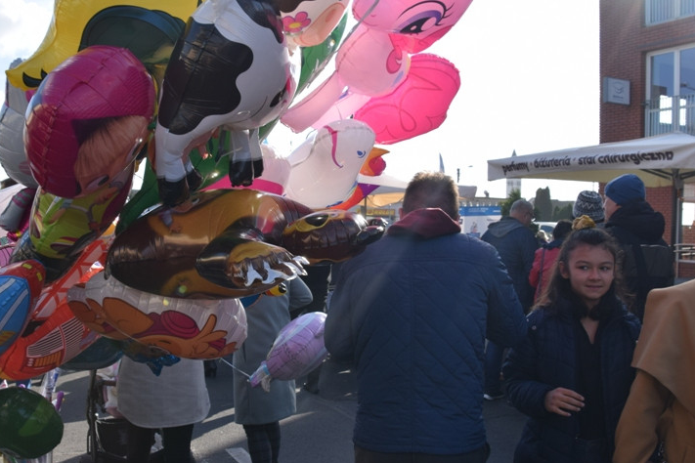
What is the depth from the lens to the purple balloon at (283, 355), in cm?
245.3
